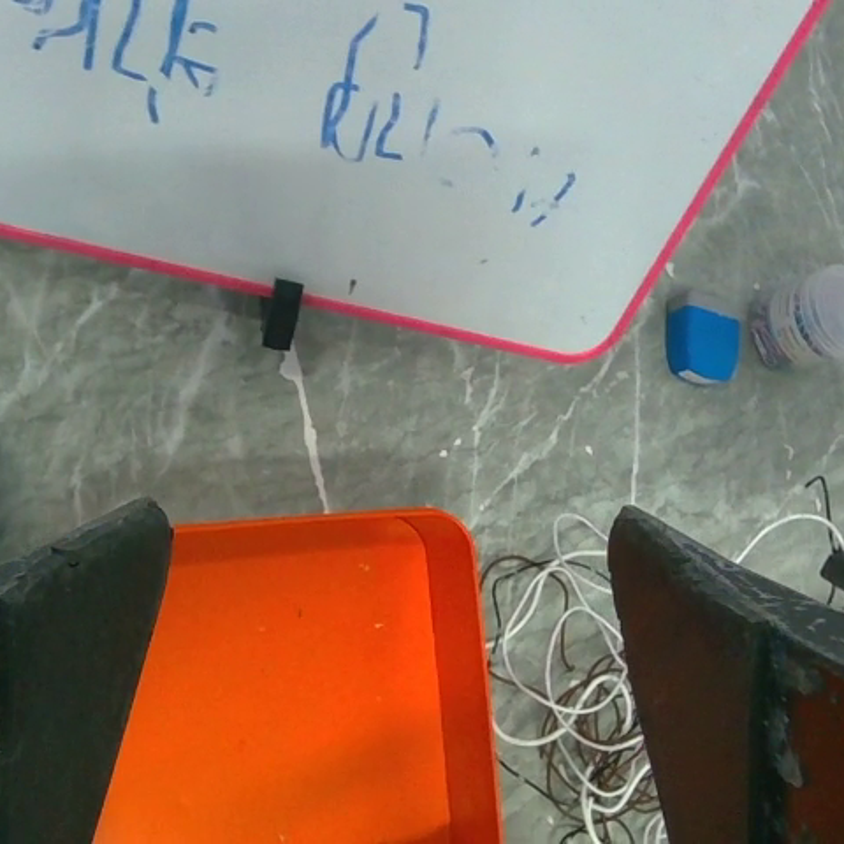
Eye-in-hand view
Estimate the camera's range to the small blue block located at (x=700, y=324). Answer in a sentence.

The distance from the camera to the small blue block located at (x=700, y=324) is 46.3cm.

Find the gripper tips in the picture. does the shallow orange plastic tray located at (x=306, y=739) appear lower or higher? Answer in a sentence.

In the picture, the shallow orange plastic tray located at (x=306, y=739) appears lower than the gripper tips.

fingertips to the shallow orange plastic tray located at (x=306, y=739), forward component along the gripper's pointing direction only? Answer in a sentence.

Moving straight along its axis, the tool tip reaches the level of the shallow orange plastic tray located at (x=306, y=739) after 2.7cm.

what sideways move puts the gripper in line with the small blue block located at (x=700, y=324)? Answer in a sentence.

To line the gripper up with the small blue block located at (x=700, y=324), it needs to move 17.7cm to the right.

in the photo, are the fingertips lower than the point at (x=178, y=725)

No.

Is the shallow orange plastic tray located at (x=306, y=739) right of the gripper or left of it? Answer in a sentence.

Relative to my fingers, the shallow orange plastic tray located at (x=306, y=739) is on my left.

